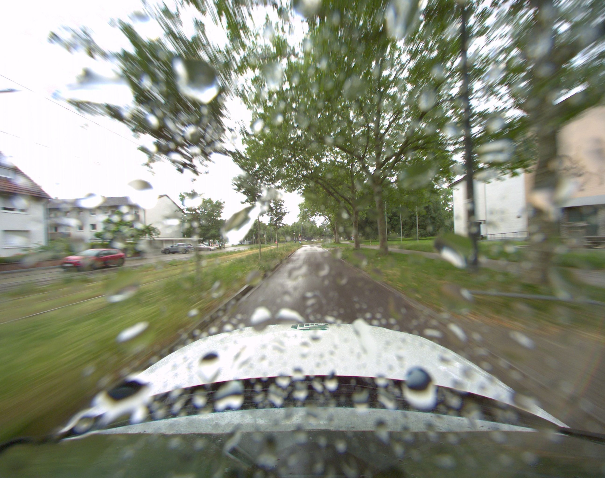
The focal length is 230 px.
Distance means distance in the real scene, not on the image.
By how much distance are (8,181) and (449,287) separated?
106 ft

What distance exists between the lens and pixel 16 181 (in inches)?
772

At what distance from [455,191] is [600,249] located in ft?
109

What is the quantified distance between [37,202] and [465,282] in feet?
106

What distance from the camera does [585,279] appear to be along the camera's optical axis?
6435mm

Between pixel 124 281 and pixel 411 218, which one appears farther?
pixel 411 218

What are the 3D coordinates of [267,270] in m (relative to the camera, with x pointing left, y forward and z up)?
(1.78, 10.33, -1.49)

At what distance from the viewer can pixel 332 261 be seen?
50.4 ft

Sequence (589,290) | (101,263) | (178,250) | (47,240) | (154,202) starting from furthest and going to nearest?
(154,202)
(178,250)
(47,240)
(101,263)
(589,290)

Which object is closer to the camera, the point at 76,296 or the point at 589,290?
the point at 589,290

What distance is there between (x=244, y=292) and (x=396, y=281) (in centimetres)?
476

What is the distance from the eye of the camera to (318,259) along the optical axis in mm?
17027

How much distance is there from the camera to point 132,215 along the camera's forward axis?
4024cm

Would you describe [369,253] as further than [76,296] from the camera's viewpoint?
Yes

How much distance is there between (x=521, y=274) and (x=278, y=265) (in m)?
10.5

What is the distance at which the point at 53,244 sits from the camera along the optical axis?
23940mm

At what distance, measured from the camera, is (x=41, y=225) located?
20.6 m

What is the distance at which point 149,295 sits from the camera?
18.3 ft

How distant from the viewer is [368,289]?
22.6 feet

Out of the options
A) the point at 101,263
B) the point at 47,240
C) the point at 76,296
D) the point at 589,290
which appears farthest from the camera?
the point at 47,240

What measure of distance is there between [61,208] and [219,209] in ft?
90.0

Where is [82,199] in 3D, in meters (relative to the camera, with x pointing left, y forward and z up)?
(46.82, 47.27, 7.89)

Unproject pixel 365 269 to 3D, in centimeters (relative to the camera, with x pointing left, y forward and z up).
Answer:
(-278, 1062, -146)
